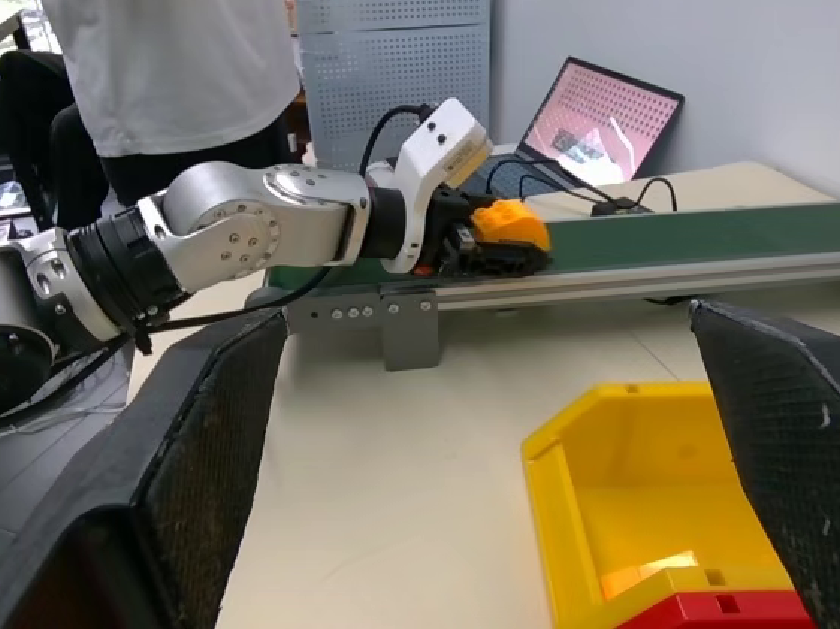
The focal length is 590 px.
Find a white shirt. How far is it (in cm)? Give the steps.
Location: (184, 17)
Edge pixels: (56, 37), (285, 8)
Size in the image = √((285 − 56)² + (37 − 8)²) = 231 px
Real size ≈ 34.0 cm
Depth = focal length × real size ÷ size in the image = 590 × 34.0 ÷ 231 = 86.8 cm
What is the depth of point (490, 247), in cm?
40.3
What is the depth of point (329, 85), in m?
1.416
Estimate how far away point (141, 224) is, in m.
0.317
